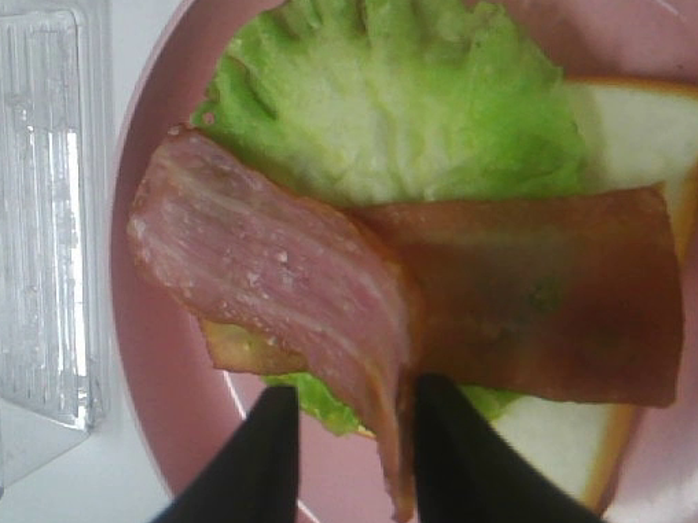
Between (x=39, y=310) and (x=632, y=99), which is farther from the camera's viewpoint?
(x=39, y=310)

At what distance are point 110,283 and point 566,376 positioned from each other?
143 mm

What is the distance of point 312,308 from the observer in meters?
0.174

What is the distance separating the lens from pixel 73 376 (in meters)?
0.287

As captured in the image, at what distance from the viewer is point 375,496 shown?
209 millimetres

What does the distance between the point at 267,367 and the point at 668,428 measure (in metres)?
0.101

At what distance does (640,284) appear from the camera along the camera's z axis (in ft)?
0.419

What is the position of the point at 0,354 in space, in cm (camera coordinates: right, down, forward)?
(-15.9, 4.2, 31.5)

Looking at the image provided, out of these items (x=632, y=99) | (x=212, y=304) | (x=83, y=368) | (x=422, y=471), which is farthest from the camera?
(x=83, y=368)

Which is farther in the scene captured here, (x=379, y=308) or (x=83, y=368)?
(x=83, y=368)

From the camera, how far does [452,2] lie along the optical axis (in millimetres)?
150

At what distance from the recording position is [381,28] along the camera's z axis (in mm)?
158

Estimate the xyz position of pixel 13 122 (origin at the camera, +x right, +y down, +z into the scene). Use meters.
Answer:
(-0.138, -0.057, 0.282)

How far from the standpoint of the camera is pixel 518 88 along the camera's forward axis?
0.477ft

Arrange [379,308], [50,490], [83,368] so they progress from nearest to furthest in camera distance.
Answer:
[379,308] < [83,368] < [50,490]

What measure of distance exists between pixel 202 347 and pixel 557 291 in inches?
5.12

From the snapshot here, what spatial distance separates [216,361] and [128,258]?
48mm

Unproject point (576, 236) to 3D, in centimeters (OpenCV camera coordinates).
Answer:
(4.4, -0.5, 13.2)

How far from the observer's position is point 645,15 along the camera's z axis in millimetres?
143

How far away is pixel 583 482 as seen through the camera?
154mm

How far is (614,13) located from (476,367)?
3.22 inches

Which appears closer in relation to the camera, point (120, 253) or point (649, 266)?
point (649, 266)

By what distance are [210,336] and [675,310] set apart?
12.1 cm
